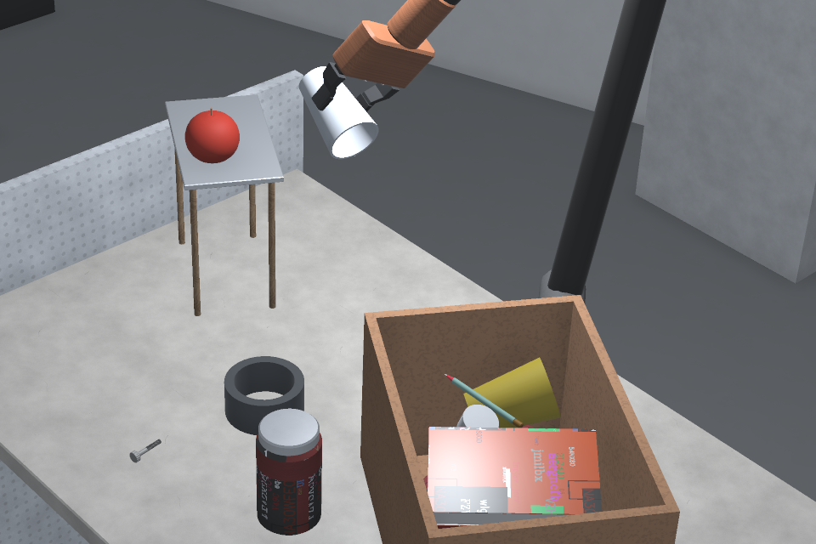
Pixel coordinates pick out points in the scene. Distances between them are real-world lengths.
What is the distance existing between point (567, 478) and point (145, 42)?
3.096 meters

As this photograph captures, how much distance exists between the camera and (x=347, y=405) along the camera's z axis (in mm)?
2268

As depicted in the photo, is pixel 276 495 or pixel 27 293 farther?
pixel 27 293

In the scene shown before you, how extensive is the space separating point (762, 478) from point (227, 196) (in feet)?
3.035

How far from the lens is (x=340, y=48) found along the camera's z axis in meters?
2.079

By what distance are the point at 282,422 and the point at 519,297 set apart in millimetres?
1897

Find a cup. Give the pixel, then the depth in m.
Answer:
(339,118), 2.117 m

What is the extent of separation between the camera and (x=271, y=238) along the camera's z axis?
2.367 m

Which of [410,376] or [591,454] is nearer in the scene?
[591,454]

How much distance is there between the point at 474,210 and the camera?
4153 millimetres

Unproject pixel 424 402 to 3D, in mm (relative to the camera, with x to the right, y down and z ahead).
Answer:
(20, 157, 2141)

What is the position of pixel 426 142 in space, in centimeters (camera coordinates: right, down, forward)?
(4.5, -32.1, 440.0)

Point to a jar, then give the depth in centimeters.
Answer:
[289,472], 200.5 centimeters

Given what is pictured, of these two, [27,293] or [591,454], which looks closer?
[591,454]

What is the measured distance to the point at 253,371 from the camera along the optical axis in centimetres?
226.1

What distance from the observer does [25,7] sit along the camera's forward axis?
15.818ft

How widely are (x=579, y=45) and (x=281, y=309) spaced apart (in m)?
2.226

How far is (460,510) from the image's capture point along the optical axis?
1897 mm

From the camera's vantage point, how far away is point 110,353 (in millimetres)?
2339
